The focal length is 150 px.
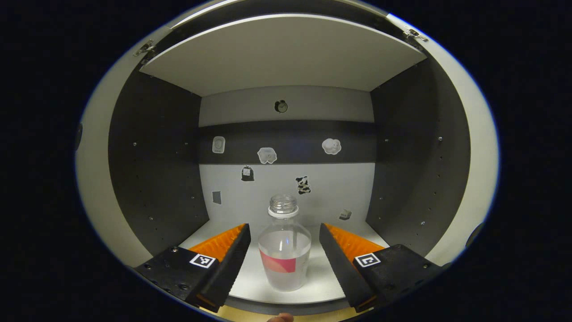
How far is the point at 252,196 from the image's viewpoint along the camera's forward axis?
14.36 inches

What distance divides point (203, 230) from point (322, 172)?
38.2 centimetres

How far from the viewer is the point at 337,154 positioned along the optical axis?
33.5 centimetres

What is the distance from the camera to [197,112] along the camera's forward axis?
0.336 meters

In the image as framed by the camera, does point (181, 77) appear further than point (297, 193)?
No

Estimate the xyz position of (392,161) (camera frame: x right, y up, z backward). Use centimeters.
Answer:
(23.6, 0.3, -25.2)

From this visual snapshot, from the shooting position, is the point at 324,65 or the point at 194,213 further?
the point at 194,213

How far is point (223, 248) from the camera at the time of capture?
0.091 meters

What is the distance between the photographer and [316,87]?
0.312m

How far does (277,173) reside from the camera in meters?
0.350

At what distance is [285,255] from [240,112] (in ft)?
1.160

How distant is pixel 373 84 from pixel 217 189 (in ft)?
1.730

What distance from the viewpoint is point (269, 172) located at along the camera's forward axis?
35.1cm

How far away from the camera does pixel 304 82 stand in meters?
0.301

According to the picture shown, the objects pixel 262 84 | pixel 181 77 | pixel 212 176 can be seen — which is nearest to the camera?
pixel 181 77

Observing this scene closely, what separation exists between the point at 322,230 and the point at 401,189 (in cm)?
20.5

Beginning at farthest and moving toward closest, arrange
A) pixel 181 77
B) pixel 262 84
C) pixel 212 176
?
pixel 212 176 > pixel 262 84 > pixel 181 77

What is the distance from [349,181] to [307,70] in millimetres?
317

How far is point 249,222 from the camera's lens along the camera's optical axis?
14.96 inches

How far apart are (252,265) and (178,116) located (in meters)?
0.409

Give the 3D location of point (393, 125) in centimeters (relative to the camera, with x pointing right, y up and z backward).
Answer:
(23.5, 9.2, -23.7)

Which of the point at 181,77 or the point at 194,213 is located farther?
the point at 194,213

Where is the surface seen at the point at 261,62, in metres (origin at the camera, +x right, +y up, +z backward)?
(-0.046, 0.217, -0.207)
